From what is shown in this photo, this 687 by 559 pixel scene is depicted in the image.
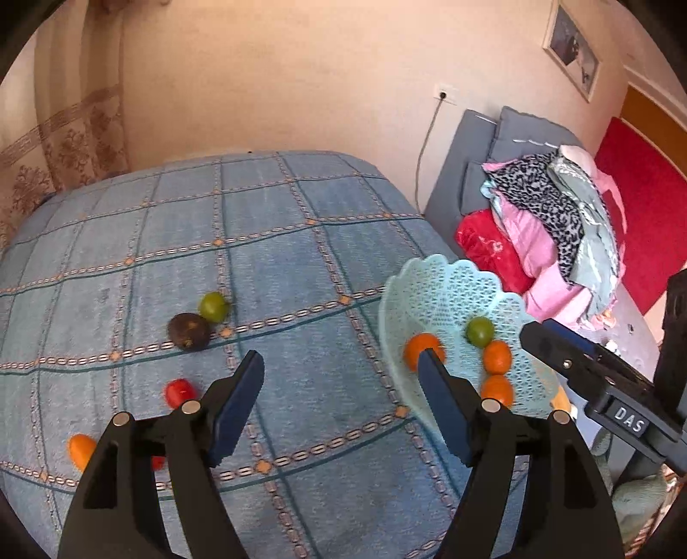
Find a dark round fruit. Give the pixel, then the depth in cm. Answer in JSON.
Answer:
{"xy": [189, 332], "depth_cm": 20.1}

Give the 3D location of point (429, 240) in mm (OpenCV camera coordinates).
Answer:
(136, -65, 384)

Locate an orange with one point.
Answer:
[82, 449]

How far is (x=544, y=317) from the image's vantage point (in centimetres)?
94.8

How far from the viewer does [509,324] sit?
0.875ft

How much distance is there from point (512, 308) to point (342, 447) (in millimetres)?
244

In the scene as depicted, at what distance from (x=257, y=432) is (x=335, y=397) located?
0.243 ft

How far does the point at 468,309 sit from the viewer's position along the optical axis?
0.286m

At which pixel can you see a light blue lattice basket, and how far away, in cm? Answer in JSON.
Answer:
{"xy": [430, 275], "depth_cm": 27.0}

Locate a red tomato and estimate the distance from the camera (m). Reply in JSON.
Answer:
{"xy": [180, 392], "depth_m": 0.166}

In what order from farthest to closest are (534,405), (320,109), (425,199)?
(425,199) > (320,109) > (534,405)

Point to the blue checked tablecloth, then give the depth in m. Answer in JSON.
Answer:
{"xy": [279, 241], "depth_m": 0.322}

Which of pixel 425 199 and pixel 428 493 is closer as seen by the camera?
pixel 428 493

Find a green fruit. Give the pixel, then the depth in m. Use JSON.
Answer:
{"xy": [214, 306], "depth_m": 0.225}

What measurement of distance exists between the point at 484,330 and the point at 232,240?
12.43 inches

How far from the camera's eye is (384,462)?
0.586ft

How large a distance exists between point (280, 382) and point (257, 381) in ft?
0.398

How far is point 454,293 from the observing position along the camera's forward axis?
285mm

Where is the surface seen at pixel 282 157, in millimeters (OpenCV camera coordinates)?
(-118, -257, 487)

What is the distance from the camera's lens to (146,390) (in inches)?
6.86

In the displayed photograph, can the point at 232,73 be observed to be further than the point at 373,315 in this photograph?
Yes

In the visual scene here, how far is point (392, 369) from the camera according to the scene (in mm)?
165

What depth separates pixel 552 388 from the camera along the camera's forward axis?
0.623ft
